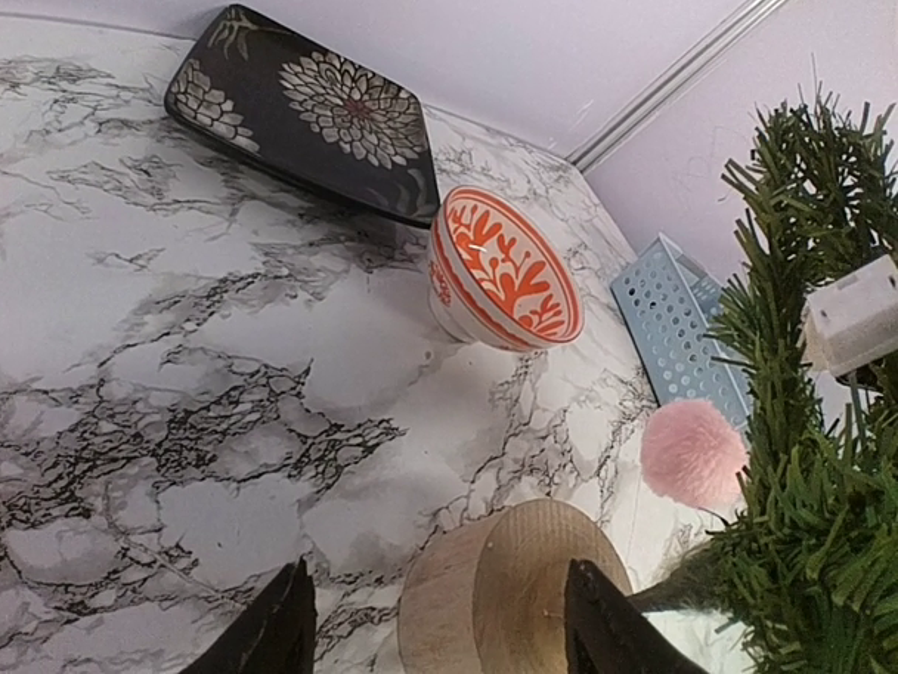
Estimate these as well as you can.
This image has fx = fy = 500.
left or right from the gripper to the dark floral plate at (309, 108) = left
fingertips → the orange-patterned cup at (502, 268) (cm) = 27
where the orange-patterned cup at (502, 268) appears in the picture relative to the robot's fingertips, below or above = above
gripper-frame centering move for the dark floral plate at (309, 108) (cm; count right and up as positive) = (-9, 9)
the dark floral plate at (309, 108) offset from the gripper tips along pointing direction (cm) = 31
